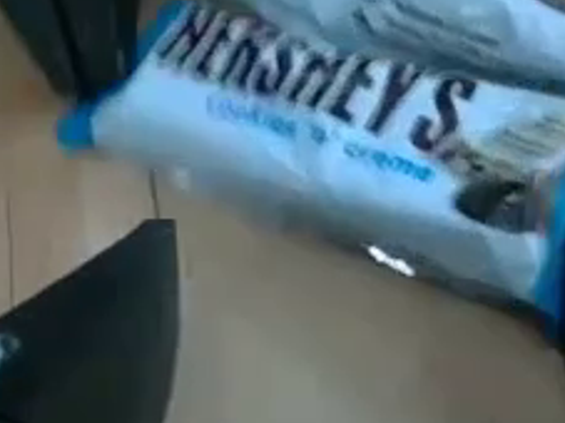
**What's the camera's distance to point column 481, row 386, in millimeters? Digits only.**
101

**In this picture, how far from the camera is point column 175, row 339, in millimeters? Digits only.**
100

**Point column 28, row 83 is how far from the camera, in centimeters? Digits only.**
13.8

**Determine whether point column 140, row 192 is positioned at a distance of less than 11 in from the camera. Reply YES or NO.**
YES

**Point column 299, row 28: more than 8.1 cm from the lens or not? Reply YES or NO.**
YES

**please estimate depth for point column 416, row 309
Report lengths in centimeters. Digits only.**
10.7

